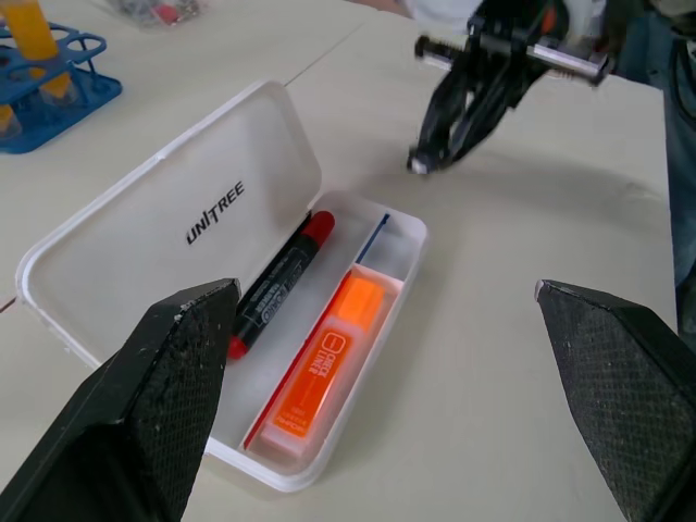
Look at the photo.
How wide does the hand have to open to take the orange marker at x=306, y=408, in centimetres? ~2.9 centimetres
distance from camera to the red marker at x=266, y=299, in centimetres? ~25.4 centimetres
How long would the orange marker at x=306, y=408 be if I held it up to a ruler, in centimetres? ~11.1 centimetres
